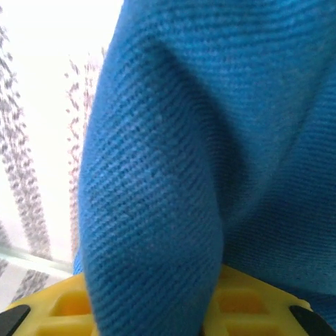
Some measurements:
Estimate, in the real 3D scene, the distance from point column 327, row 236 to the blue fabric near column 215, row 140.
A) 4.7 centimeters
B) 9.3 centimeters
A
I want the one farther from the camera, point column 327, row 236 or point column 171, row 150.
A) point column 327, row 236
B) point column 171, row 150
A
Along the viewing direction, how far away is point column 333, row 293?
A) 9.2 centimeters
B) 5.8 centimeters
A
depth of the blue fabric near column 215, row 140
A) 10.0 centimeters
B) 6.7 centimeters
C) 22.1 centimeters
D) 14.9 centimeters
B
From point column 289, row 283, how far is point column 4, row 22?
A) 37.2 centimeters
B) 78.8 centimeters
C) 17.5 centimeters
A
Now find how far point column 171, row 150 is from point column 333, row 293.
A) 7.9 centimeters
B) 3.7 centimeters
A
